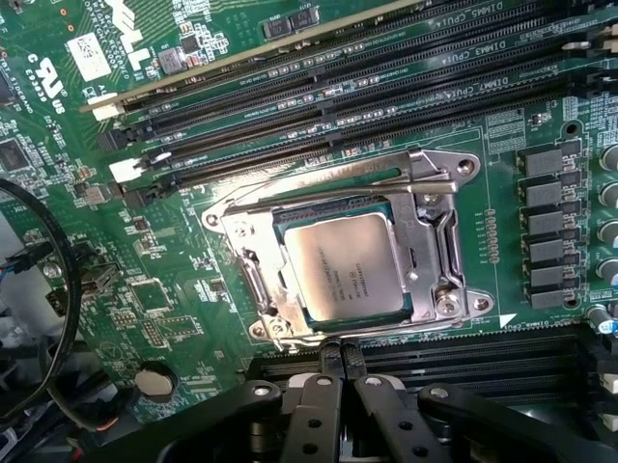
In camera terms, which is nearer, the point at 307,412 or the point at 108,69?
the point at 307,412

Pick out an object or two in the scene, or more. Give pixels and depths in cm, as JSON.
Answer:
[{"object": "cpu", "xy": [342, 264], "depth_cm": 14.2}, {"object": "metal-framed socket", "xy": [438, 247], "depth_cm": 13.7}]

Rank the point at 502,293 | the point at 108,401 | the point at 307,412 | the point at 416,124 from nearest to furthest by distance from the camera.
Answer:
1. the point at 307,412
2. the point at 416,124
3. the point at 502,293
4. the point at 108,401

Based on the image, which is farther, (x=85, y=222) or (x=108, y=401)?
(x=108, y=401)

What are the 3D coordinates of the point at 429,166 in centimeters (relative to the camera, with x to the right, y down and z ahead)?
(4.0, -2.3, 12.7)

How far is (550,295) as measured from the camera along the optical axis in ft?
0.45

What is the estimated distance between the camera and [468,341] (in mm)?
157

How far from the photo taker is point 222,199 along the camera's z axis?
0.15 metres

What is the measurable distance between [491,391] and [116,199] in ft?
0.58

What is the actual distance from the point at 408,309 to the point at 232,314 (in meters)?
0.08

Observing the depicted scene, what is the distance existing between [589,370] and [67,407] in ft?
0.74

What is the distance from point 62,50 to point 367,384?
0.15 m

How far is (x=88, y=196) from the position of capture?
0.15 meters

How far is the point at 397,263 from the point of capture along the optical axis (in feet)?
0.46

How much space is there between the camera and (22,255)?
163 mm

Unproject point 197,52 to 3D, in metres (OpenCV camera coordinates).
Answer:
(-0.037, -0.061, 0.125)

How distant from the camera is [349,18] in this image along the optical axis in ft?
0.35

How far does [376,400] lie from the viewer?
0.09 metres
